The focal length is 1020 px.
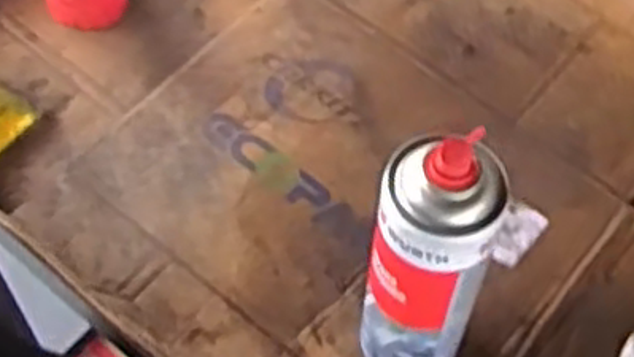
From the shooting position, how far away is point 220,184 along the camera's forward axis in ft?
2.455

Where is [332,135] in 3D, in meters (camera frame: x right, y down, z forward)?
(0.012, -0.032, 0.770)

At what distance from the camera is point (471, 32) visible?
0.824 meters

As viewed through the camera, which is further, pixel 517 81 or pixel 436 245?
pixel 517 81

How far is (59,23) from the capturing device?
82.3cm

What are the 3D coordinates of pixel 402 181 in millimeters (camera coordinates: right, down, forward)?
(44, 2, 530)

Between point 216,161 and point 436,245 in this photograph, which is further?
point 216,161

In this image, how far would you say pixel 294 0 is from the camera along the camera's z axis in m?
0.840

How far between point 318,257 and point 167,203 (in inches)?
4.61

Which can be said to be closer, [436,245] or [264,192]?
[436,245]

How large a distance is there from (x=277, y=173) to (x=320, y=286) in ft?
0.311

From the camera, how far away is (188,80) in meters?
0.796

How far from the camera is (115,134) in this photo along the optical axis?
0.769 m

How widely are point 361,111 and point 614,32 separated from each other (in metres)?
0.213

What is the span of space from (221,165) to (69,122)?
0.413 ft

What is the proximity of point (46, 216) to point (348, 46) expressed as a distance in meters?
0.269

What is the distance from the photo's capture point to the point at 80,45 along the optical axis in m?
0.830

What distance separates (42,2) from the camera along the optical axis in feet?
2.761

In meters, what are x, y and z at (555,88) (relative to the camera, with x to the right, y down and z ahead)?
(0.185, -0.071, 0.797)

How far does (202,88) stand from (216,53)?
3.6 centimetres

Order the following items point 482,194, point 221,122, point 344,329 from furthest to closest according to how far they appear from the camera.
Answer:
point 221,122, point 344,329, point 482,194

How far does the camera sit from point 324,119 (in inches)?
30.58

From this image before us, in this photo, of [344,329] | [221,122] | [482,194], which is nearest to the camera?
[482,194]
